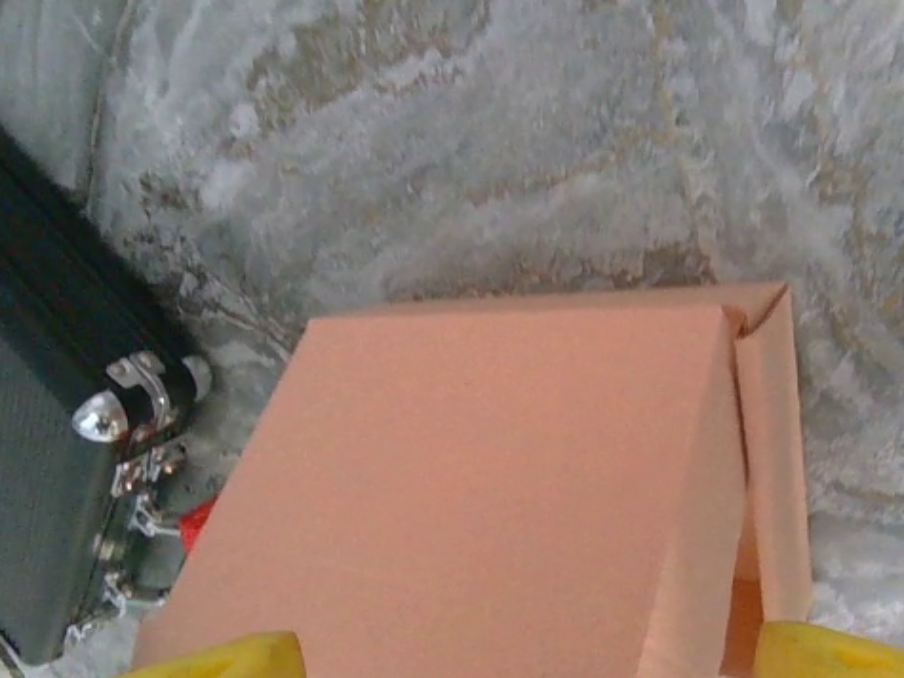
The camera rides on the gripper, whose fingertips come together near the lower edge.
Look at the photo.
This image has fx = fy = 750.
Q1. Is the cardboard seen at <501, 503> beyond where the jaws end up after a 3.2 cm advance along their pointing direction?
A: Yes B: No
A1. A

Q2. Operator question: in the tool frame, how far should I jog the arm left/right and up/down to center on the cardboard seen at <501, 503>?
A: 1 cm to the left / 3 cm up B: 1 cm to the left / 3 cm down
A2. B

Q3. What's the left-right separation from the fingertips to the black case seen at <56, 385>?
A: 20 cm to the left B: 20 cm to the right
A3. A

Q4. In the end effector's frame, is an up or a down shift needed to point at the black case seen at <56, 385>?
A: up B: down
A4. B

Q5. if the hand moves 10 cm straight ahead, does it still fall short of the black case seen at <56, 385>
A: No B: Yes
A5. B

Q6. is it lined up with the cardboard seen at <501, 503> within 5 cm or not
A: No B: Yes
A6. B

